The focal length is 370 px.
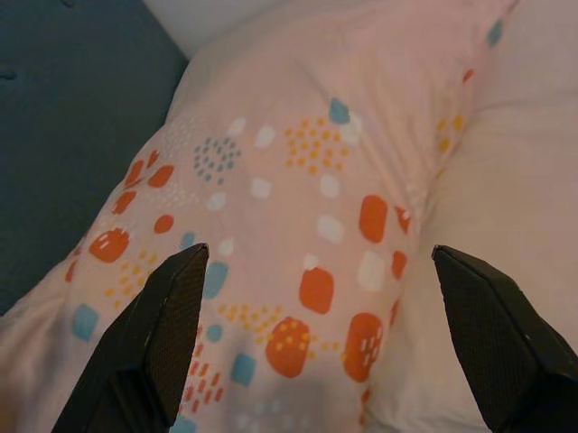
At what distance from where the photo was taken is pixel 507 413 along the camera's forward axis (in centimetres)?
7.4

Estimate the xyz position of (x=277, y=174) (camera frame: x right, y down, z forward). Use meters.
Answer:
(-0.009, -0.030, 0.301)

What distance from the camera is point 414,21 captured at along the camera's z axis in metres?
0.37

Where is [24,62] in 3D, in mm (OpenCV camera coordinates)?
(-362, -204, 505)

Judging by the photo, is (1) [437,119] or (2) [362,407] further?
(1) [437,119]

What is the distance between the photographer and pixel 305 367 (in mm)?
238

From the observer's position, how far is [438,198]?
37.1 centimetres

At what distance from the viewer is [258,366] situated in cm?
23.6

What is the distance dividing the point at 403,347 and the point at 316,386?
9.3 cm

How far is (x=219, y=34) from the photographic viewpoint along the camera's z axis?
890 millimetres

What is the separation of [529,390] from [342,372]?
0.626 ft

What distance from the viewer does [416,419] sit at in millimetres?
272

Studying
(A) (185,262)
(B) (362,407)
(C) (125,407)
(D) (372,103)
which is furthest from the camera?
(D) (372,103)

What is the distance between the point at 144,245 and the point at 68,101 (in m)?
0.38

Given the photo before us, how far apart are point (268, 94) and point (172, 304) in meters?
0.30

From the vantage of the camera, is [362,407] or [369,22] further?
[369,22]

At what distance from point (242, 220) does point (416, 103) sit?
7.78 inches

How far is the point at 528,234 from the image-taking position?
31.7 centimetres

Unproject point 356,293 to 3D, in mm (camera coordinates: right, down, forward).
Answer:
(48, 59, 263)

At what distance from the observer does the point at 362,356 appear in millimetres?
254

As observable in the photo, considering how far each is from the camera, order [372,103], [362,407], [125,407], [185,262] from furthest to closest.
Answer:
[372,103], [362,407], [185,262], [125,407]

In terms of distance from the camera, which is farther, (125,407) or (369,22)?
(369,22)

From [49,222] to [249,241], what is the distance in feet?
1.11
